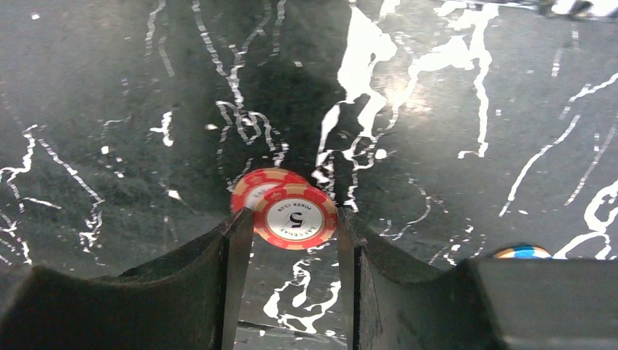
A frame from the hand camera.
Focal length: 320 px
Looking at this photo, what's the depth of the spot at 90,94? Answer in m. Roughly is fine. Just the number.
0.12

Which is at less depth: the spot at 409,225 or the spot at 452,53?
spot at 452,53

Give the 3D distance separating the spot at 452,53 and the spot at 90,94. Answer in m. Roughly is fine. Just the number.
0.14

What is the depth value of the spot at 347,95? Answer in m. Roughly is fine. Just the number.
0.12

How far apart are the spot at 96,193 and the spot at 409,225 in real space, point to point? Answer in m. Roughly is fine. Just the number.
0.15

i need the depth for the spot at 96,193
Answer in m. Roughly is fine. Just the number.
0.15

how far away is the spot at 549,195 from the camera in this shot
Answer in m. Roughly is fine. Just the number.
0.15

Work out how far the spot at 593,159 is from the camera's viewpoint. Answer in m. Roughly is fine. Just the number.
0.13

